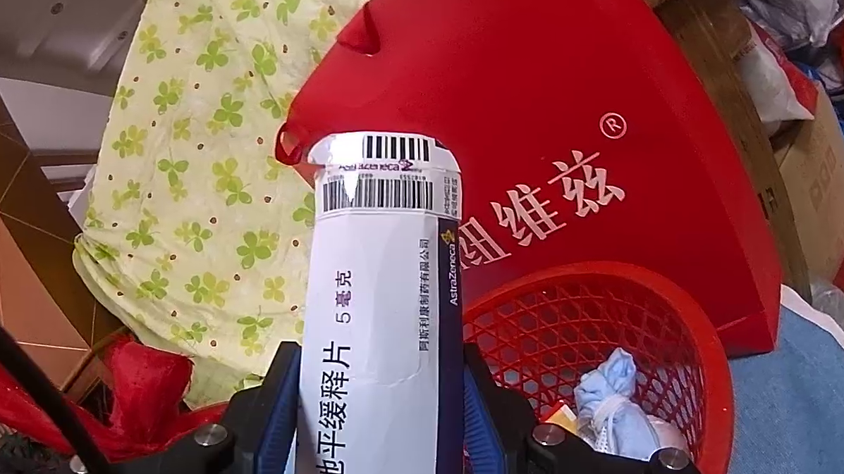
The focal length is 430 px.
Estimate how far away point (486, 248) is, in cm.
28.1
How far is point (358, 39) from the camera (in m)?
0.222
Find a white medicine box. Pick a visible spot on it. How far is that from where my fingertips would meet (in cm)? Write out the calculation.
Where the fingertips would meet: at (376, 356), depth ≈ 12.9 cm
White medicine box: at (381, 346), depth ≈ 10.1 cm
Ahead = object depth - fingertip depth = 10.1 - 12.9 = -2.8 cm
Right of the fingertips ≈ 0.1 cm
Down from the fingertips ≈ -1.1 cm
Straight-line distance = sqrt(ahead^2 + right^2 + down^2) = sqrt((-2.8)^2 + 0.1^2 + (-1.1)^2) = 3.0 cm
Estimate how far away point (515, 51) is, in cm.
19.1
